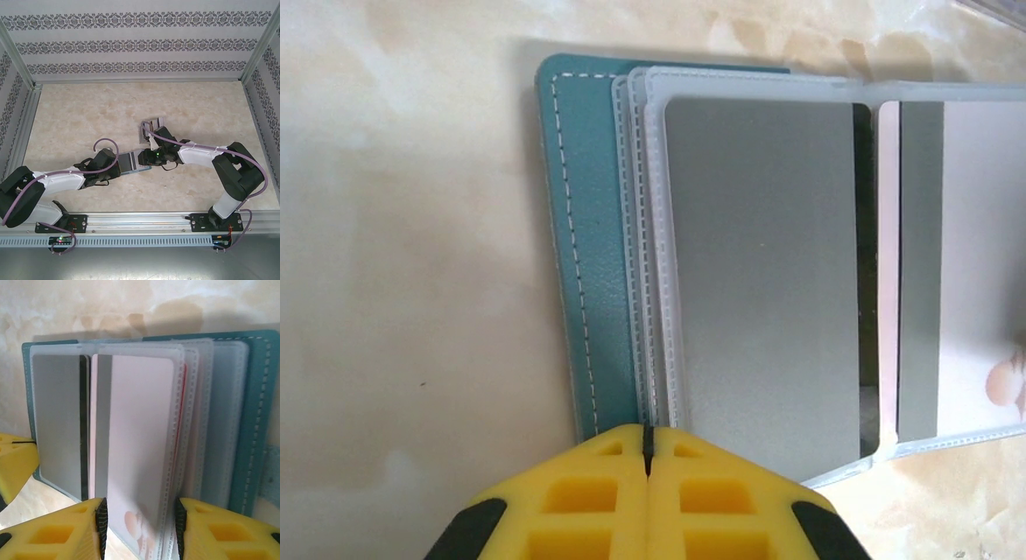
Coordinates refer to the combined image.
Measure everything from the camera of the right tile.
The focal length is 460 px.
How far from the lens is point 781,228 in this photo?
0.10 metres

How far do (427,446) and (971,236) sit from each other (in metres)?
0.14

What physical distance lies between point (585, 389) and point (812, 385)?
5.2cm

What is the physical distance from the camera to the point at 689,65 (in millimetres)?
99

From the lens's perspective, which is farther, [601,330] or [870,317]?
[870,317]

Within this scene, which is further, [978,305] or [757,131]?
[978,305]

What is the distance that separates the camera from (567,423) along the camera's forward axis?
92 millimetres

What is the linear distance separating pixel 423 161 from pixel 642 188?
3.9 cm

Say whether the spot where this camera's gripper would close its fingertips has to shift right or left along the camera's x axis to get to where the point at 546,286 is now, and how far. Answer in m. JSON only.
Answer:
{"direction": "left", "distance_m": 0.020}

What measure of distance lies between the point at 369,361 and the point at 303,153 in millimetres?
35

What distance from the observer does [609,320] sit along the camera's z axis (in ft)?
0.29

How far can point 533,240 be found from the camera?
3.45 inches

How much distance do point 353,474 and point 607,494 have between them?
0.141 ft

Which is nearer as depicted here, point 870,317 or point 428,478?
point 428,478

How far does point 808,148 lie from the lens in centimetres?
9.8

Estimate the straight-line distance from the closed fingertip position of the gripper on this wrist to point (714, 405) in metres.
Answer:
0.02

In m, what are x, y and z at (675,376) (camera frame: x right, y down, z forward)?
(0.006, 0.018, 0.091)

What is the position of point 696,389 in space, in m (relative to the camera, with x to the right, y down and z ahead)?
(0.010, 0.021, 0.093)

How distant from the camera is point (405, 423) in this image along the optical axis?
3.11 inches

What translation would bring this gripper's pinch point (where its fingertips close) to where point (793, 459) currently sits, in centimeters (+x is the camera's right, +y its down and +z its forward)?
(3.3, 0.6, 1.0)

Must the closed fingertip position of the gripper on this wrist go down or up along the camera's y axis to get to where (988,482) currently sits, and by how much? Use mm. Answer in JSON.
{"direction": "down", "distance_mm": 37}

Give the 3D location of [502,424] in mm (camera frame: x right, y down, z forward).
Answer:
(-27, 27, 86)

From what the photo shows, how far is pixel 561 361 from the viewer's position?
91mm

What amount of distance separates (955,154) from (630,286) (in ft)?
0.30

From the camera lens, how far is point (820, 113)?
99 mm
